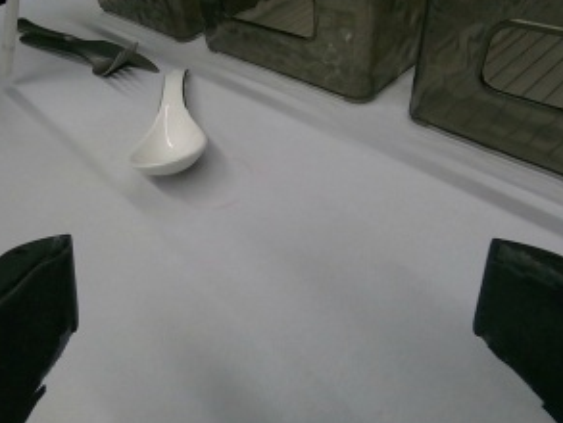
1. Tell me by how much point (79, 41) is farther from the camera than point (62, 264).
Roughly 287mm farther from the camera.
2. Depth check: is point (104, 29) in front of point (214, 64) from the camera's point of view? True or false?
False
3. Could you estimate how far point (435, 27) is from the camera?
Depth: 203mm.
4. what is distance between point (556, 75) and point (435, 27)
I get 98mm.
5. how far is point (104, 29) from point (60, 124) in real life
It comes to 153mm.
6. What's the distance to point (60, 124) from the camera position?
The depth is 276mm.
